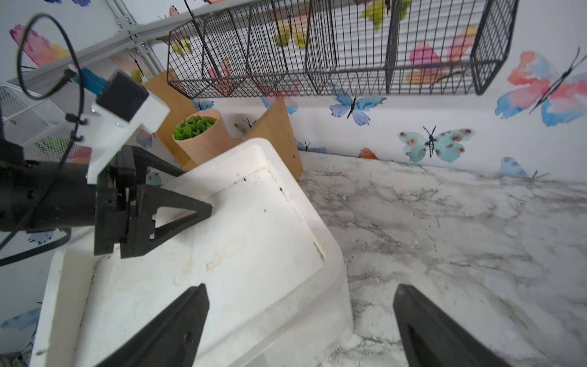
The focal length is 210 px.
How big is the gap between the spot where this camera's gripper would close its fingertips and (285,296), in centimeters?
8.7

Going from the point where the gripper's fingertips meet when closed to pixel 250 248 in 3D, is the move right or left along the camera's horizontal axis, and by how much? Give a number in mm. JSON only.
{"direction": "left", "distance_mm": 46}

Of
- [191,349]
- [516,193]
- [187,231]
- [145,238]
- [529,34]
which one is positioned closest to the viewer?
[191,349]

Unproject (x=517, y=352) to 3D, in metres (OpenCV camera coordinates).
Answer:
(0.313, 0.224, 0.288)

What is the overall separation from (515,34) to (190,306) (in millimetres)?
528

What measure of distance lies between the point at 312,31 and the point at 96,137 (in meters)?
0.396

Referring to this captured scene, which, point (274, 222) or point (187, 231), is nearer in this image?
point (274, 222)

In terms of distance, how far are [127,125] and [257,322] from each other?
0.606 feet

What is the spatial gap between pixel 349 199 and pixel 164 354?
48.1 cm

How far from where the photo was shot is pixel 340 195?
53.3cm

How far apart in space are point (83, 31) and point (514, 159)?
1.072m

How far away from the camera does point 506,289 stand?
1.093 ft

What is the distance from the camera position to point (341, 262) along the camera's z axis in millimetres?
177

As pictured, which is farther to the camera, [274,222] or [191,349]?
[274,222]

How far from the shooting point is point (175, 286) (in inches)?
8.08

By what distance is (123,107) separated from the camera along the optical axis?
17.0cm

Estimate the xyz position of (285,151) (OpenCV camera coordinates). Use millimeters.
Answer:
(-25, -72, 520)

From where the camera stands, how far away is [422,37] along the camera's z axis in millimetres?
352

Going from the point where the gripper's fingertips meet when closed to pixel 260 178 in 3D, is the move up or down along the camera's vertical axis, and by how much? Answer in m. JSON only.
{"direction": "up", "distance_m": 0.056}

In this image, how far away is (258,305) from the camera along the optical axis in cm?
17.6

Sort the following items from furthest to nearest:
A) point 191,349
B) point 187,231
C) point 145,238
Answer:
point 187,231 > point 145,238 > point 191,349

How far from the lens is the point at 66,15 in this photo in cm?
50.6

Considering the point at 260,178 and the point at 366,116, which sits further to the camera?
the point at 366,116

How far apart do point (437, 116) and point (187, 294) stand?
21.32 inches

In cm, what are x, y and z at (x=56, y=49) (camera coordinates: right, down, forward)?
(-57.8, -30.1, 49.7)

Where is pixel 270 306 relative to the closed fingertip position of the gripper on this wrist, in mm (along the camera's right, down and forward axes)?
(-21, 45, 74)

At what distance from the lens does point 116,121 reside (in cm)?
16.6
